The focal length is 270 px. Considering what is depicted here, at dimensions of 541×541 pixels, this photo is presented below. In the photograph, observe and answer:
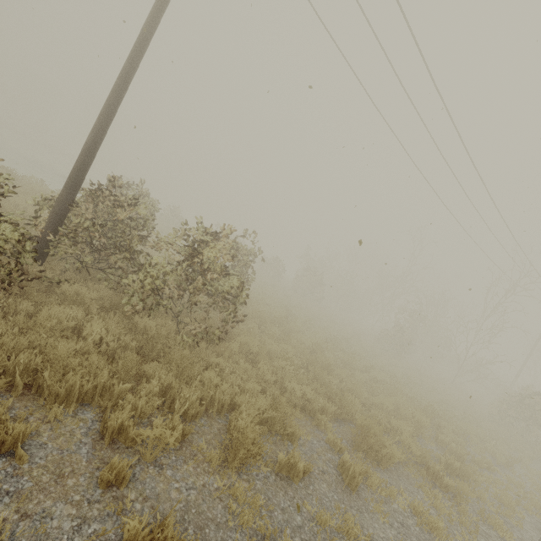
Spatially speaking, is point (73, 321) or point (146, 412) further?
point (73, 321)

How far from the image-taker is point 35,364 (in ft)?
11.3

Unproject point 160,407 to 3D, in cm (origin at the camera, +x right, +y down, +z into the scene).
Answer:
(-166, 207, 408)

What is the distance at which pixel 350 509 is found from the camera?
4.12 m

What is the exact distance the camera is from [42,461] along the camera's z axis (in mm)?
2658

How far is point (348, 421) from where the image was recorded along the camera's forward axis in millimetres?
7043

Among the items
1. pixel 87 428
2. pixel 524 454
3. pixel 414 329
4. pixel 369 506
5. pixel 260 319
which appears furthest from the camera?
pixel 414 329

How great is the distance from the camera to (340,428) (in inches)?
251

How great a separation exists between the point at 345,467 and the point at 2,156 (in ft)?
92.3

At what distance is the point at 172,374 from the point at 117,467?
1.91m

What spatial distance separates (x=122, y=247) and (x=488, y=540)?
9761mm

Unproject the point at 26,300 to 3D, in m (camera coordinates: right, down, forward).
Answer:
(-4.16, 0.51, 4.61)

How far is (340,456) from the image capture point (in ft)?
17.4

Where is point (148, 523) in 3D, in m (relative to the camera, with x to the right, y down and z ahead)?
(-1.18, 2.45, 2.61)

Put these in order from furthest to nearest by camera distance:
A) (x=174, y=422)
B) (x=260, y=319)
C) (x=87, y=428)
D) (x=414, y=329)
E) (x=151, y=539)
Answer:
1. (x=414, y=329)
2. (x=260, y=319)
3. (x=174, y=422)
4. (x=87, y=428)
5. (x=151, y=539)

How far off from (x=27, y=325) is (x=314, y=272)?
25.6 m

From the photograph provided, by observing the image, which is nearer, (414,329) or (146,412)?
(146,412)

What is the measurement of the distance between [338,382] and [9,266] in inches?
344

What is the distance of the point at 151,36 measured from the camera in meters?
6.11

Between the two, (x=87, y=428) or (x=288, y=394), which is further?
(x=288, y=394)

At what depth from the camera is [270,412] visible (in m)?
4.93

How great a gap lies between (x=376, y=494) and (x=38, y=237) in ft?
26.7
